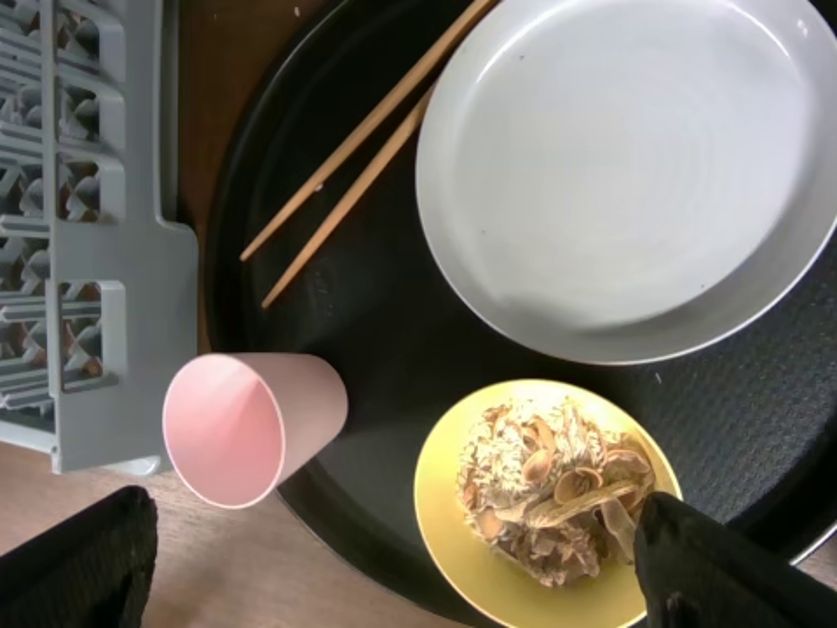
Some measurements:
Q1. With the plate seen at x=639, y=149 as reference, answer right or left: where is the round black tray seen at x=778, y=412 in the image?
A1. right

Q2. To be placed on the round black tray seen at x=778, y=412, does the wooden chopstick seen at x=457, y=25 have to go down or up in the frame?
A2. down

Q3. The round black tray seen at x=778, y=412 is the destination. Which way should the wooden chopstick seen at x=457, y=25 be pushed: left or right?
A3. right

Q4. Down or up in the picture: which way must the round black tray seen at x=778, y=412 go to end up at the plate seen at x=639, y=149?
A4. up

